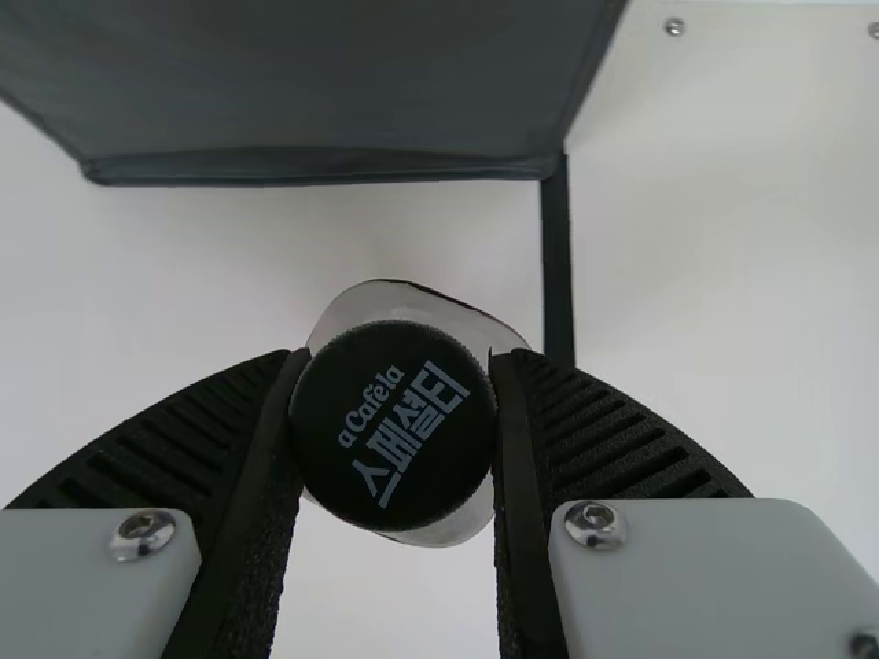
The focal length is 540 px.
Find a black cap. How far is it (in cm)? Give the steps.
Position in the image: (392, 405)
Edge pixels: (392, 321), (392, 530)
Span in the image = 530 - 321 = 209 px
True span ≈ 3.6 cm
Distance = focal length · true span / span in the image = 540 · 3.6 / 209 = 9.3 cm
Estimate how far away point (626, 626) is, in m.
0.052
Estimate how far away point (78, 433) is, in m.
0.310
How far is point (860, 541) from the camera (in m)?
0.306
